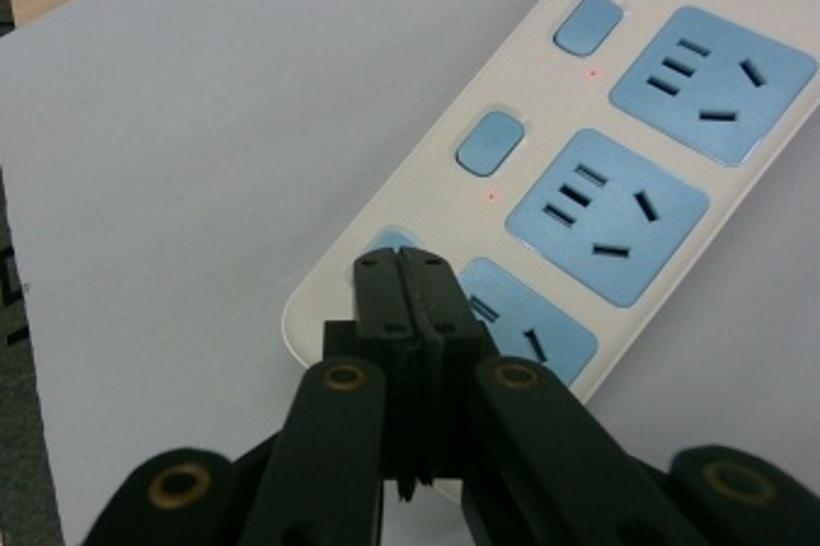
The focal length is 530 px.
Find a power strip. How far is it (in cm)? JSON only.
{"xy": [578, 175], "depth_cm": 12.9}
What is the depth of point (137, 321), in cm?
18.1
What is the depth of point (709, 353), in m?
0.137
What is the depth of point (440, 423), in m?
0.079
